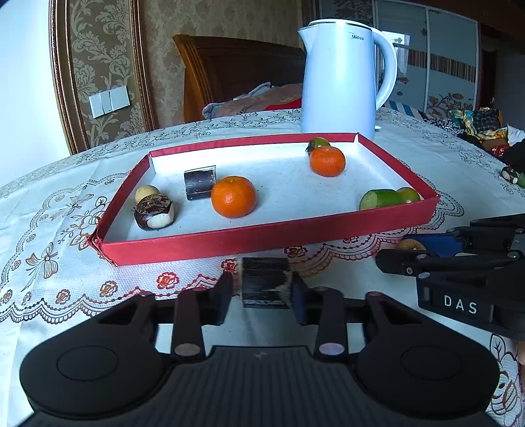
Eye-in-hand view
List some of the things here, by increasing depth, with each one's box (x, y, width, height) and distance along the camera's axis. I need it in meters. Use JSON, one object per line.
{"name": "small green fruit", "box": [397, 187, 24, 16], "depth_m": 0.204}
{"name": "small beige round fruit", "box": [135, 185, 24, 19], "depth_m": 0.239}
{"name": "red and white tray", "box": [89, 133, 350, 132], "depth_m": 0.246}
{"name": "small green fruit", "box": [306, 137, 24, 18], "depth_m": 0.311}
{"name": "light blue electric kettle", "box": [298, 19, 99, 121], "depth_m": 0.370}
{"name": "white wall switch", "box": [89, 93, 15, 25], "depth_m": 0.676}
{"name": "white wall switch", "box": [100, 91, 13, 23], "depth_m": 0.722}
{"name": "white wall switch", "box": [109, 86, 21, 25], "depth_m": 0.762}
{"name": "brown wooden bed", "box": [173, 34, 132, 89], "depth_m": 1.126}

